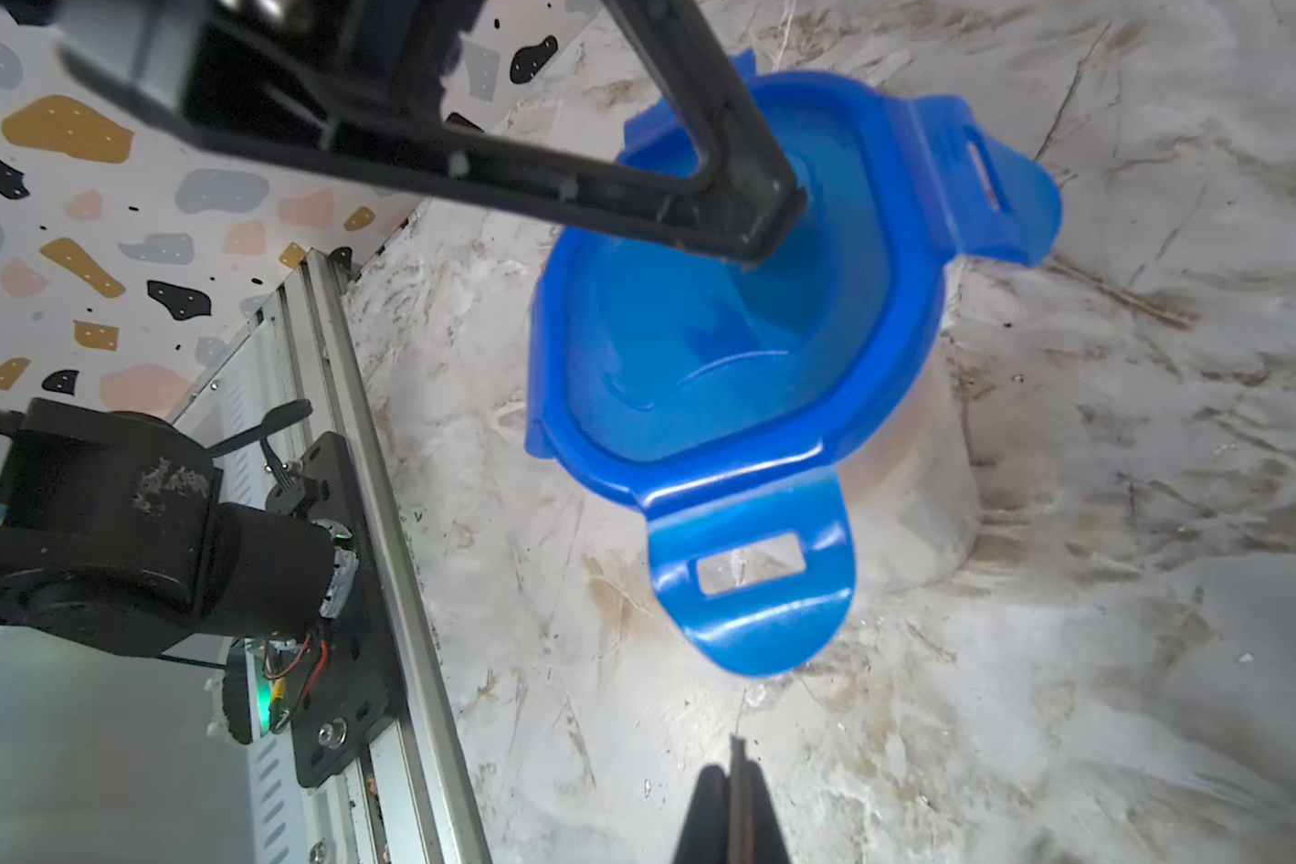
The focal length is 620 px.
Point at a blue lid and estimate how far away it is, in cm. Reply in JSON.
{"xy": [715, 375], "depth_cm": 10.7}
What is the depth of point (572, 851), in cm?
24.5
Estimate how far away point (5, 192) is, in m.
0.422
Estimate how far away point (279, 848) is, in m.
0.315
